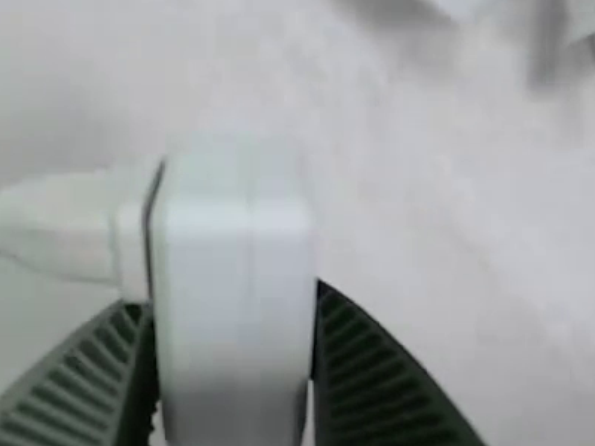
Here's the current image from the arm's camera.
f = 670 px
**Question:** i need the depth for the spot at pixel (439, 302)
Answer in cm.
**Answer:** 20.3 centimeters

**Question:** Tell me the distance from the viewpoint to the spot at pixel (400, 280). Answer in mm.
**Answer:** 202 millimeters

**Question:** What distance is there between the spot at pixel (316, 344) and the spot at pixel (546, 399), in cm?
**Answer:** 10.7 centimeters

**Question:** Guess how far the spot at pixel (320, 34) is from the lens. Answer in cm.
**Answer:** 17.4 centimeters

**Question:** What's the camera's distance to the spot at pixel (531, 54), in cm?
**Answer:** 16.8 centimeters

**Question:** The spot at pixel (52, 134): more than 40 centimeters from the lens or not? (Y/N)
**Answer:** N

